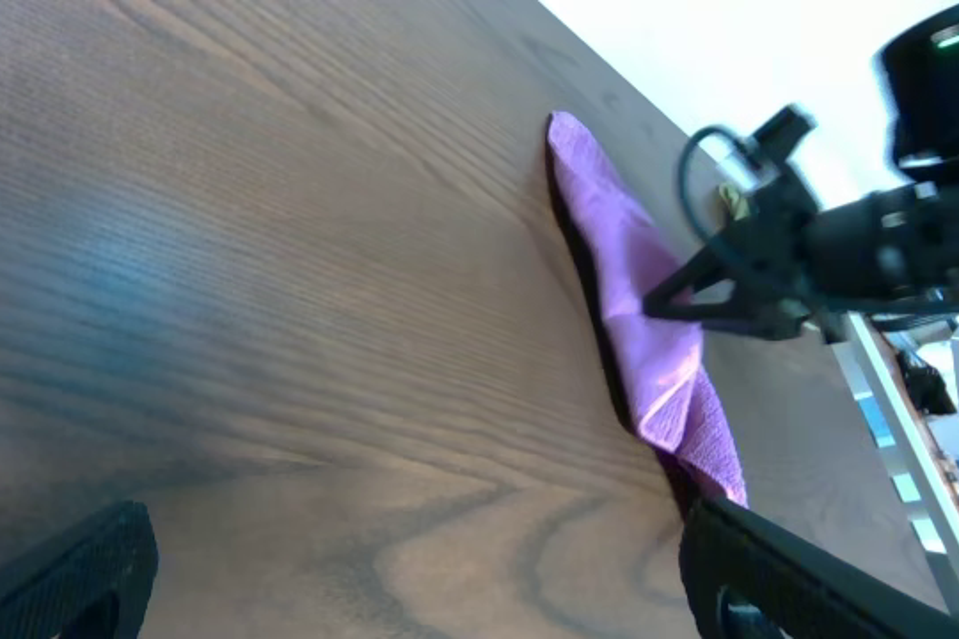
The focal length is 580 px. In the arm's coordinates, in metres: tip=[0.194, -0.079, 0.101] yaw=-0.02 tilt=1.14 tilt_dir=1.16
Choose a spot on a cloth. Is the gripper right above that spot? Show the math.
Cloth: pixel (643, 329)
Spot straight below the gripper: (155, 582)
Error right in the image ≈ 0.270 m
Error up in the image ≈ 0.175 m
Image right, in the arm's axes = (cos(yaw), sin(yaw)) = (cos(-0.02), sin(-0.02)) = (1.000, -0.020)
Image up, in the arm's axes = (-sin(yaw), cos(yaw)) = (0.020, 1.000)
Move = error right × image right + error up × image up = 0.270 × (1.000, -0.020) + 0.175 × (0.020, 1.000) = (0.274, 0.170) m
Target = tip + move = (0.194, -0.079) + (0.274, 0.170) = (0.468, 0.091) m
Distance to move = √(0.274² + 0.170²) = 0.322 m
Lined up (within 0.02 m)? 0.322 ≥ 0.02, so no
